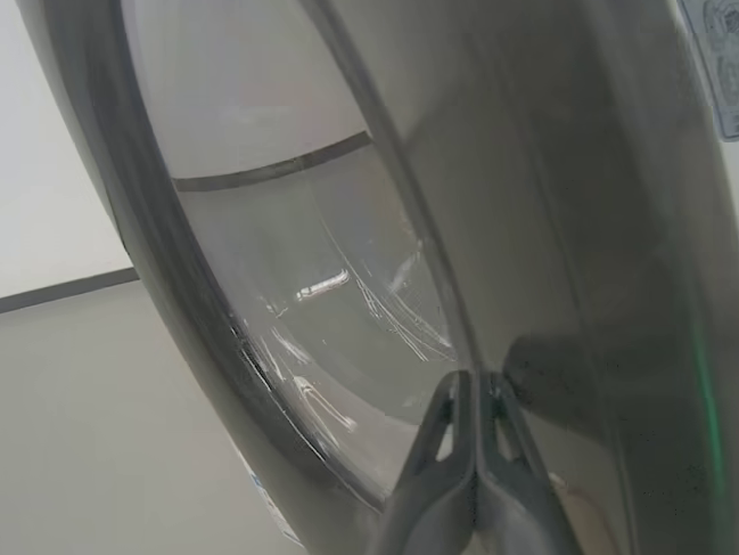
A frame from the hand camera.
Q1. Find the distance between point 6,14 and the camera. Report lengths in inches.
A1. 55.9

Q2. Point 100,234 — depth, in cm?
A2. 167.0

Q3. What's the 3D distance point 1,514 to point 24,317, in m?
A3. 0.885

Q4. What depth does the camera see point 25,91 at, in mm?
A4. 1505

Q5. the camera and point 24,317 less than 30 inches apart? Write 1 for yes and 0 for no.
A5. 0

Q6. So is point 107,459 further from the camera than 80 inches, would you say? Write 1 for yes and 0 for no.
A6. 0

